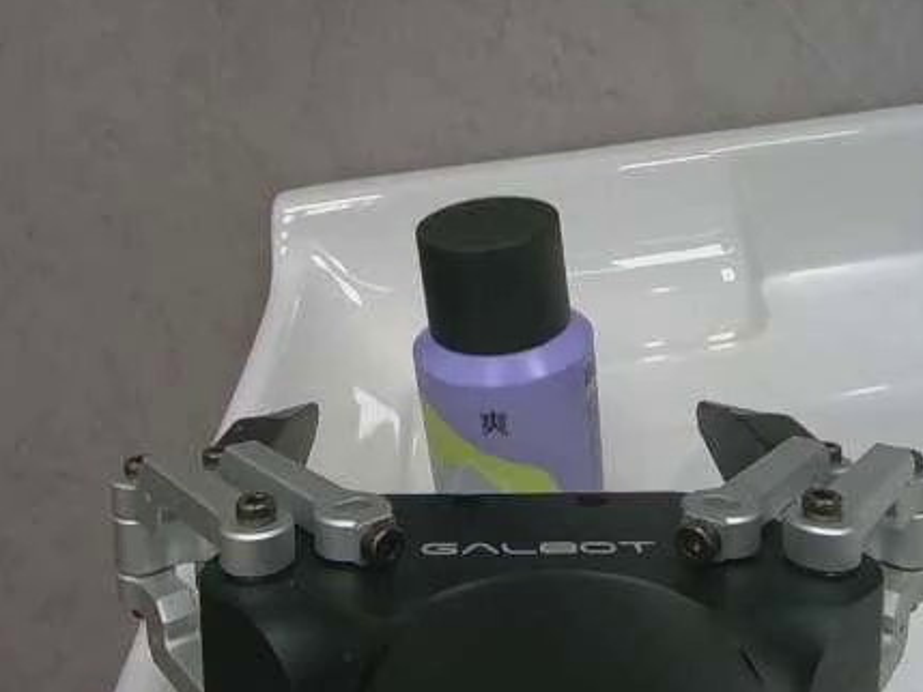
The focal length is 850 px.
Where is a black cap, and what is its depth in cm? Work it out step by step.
Position in the image: (493, 248)
Endpoints: (425, 285), (561, 266)
Size in the image = √((561 − 425)² + (285 − 266)²) = 137 px
Real size ≈ 3.1 cm
Depth = focal length × real size ÷ size in the image = 850 × 3.1 ÷ 137 = 19.2 cm
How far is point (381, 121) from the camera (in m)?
0.401
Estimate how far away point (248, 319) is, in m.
0.436
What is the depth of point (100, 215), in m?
0.413
